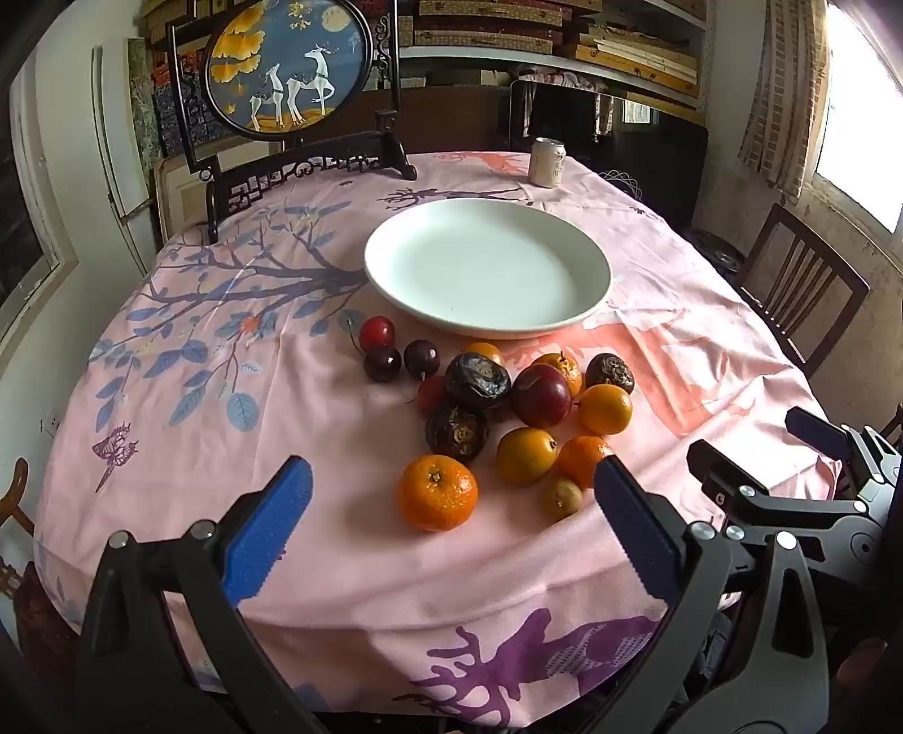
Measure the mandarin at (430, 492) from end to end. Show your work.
Actual size ≈ 4.3 cm
Endpoints: (398, 490), (478, 497)
Apparent size = √((478 − 398)² + (497 − 490)²) = 80 px
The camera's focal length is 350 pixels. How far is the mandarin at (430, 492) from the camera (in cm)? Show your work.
Depth = focal length × actual size ÷ apparent size = 350 × 4.3 ÷ 80 = 18.8 cm
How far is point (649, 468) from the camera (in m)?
0.19
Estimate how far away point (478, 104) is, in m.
1.02
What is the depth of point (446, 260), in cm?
36.8
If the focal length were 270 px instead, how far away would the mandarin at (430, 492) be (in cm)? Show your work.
Depth = focal length × actual size ÷ apparent size = 270 × 4.3 ÷ 80 = 14.5 cm
